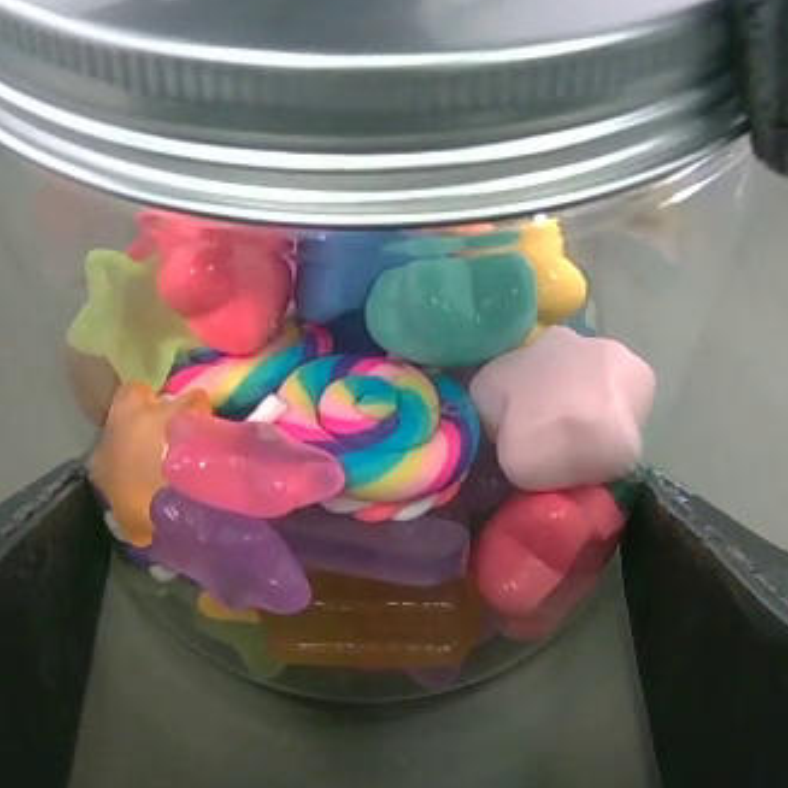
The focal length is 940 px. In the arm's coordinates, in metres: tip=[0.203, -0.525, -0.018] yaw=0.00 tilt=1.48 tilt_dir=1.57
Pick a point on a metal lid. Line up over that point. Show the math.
Metal lid: at (389, 6)
Where the gripper would land: (362, 488)
Error right in the image ≈ -0.002 m
Error up in the image ≈ -0.008 m (measured parallel to the ground, though from here the point appears above the landing spot)
Image right, in the arm's axes = (cos(yaw), sin(yaw)) = (cos(0.00), sin(0.00)) = (1.000, 0.000)
Image up, in the arm's axes = (-sin(yaw), cos(yaw)) = (0.000, 1.000)
Move = error right × image right + error up × image up = -0.002 × (1.000, 0.000) + (-0.008) × (0.000, 1.000) = (-0.002, -0.008) m
Goal = tip + move = (0.203, -0.525) + (-0.002, -0.008) = (0.201, -0.533) m
Length of the move = √((-0.002)² + (-0.008)²) = 0.008 m
Lined up before moving (within 0.02 m)? 0.008 < 0.02, so yes
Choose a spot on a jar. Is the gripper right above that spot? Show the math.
Jar: at (340, 87)
Where the gripper would land: (362, 488)
Error right in the image ≈ -0.005 m
Error up in the image ≈ -0.016 m (measured parallel to the ground, though from here the point appears above the landing spot)
Image right, in the arm's axes = (cos(yaw), sin(yaw)) = (cos(0.00), sin(0.00)) = (1.000, 0.000)
Image up, in the arm's axes = (-sin(yaw), cos(yaw)) = (0.000, 1.000)
Move = error right × image right + error up × image up = -0.005 × (1.000, 0.000) + (-0.016) × (0.000, 1.000) = (-0.005, -0.016) m
Goal = tip + move = (0.203, -0.525) + (-0.005, -0.016) = (0.198, -0.541) m
Length of the move = √((-0.005)² + (-0.016)²) = 0.017 m
Lined up (within 0.02 m)? 0.017 < 0.02, so yes
